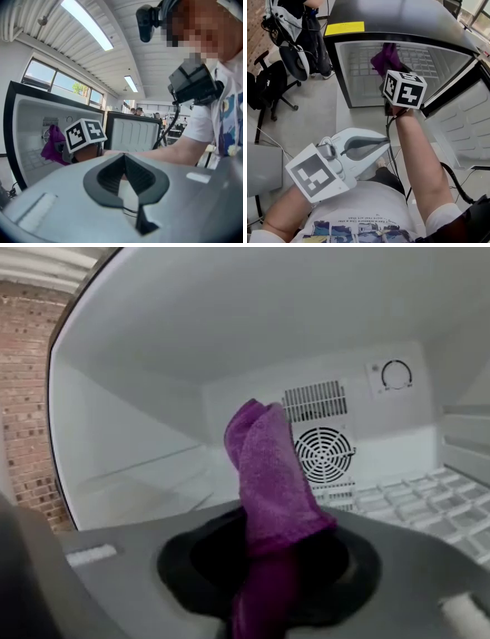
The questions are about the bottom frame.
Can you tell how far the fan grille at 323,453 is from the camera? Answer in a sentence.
It's about 20.1cm away.

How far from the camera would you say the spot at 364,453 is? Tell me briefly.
Somewhere near 18.5cm.

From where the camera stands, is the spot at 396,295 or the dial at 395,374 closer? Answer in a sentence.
The spot at 396,295 is nearer the lens.

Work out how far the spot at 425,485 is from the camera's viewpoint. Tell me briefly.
Around 12.6cm.

